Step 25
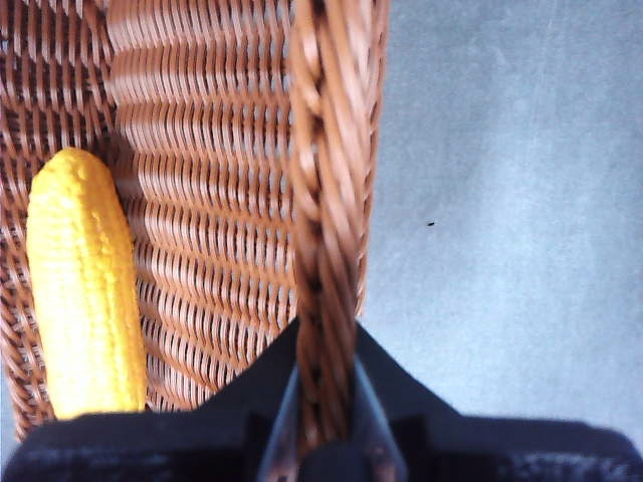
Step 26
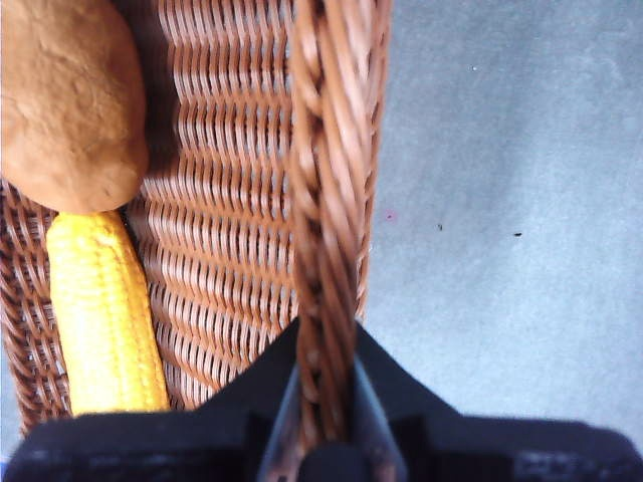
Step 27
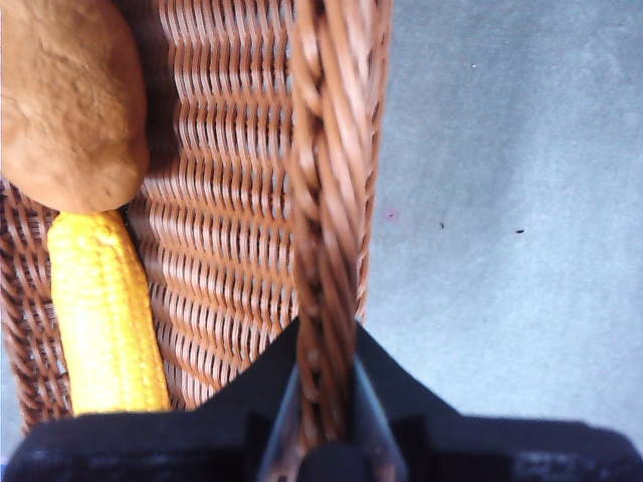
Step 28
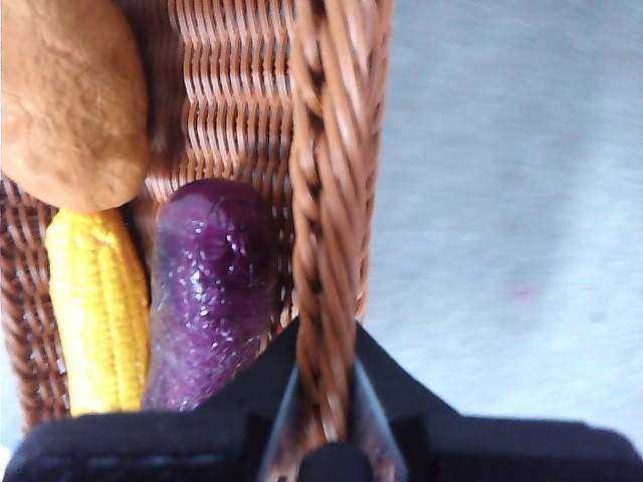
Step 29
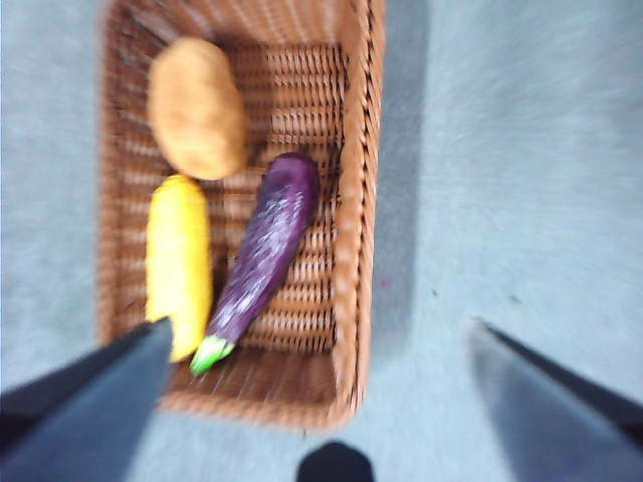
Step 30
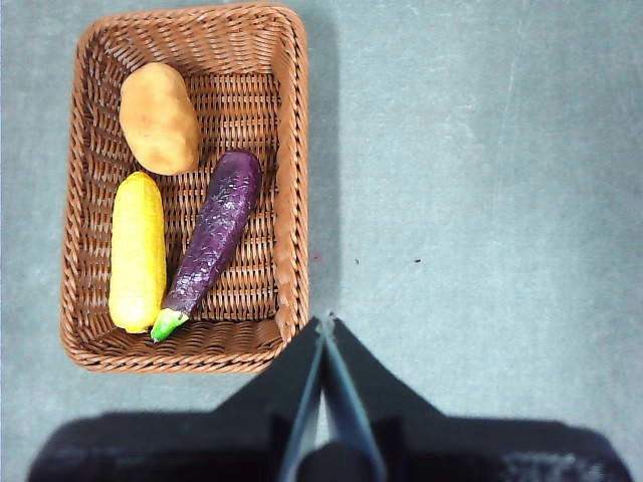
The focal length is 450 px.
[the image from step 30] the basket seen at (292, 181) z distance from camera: 13.7 in
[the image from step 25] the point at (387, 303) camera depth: 13.5 in
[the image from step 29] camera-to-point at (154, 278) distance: 12.4 in
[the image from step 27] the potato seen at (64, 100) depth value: 6.6 in
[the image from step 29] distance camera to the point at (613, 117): 11.6 in
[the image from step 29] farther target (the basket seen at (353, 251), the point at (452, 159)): the point at (452, 159)
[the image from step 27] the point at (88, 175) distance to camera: 7.0 in
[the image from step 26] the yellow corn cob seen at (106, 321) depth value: 8.0 in
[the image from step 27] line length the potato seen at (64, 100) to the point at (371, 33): 5.2 in
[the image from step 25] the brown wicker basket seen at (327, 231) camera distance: 3.7 in
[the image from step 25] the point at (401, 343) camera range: 13.5 in
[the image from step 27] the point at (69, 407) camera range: 9.4 in
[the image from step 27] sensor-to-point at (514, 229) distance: 12.8 in
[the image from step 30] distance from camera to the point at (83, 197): 14.4 in
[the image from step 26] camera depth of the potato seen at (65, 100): 6.5 in
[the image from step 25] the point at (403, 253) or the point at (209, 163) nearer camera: the point at (209, 163)
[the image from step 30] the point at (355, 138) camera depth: 16.3 in
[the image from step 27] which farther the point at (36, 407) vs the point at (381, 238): the point at (381, 238)
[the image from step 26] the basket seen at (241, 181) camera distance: 7.2 in
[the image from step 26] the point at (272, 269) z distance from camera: 7.2 in
